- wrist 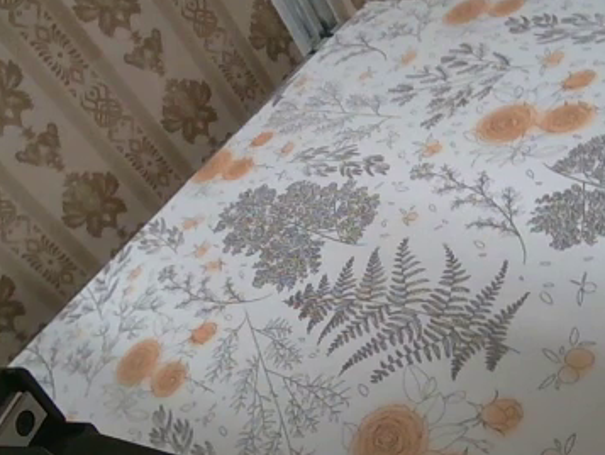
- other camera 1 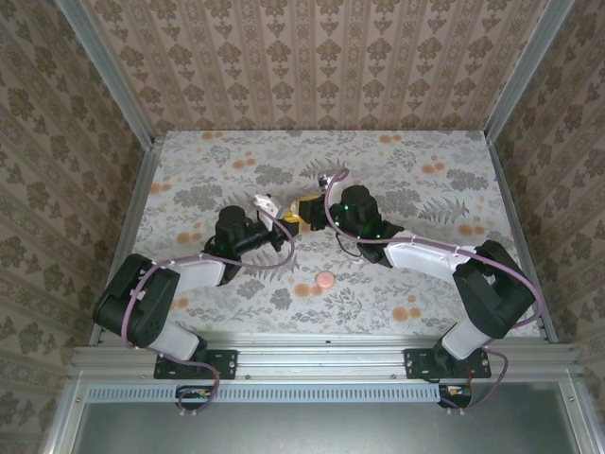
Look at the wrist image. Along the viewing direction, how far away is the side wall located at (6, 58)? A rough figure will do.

59 centimeters.

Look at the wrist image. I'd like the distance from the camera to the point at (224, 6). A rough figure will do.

72 centimeters.

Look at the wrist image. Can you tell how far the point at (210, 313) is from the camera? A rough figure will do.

47 centimeters.

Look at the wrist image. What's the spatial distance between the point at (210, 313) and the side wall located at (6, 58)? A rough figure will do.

31 centimeters.

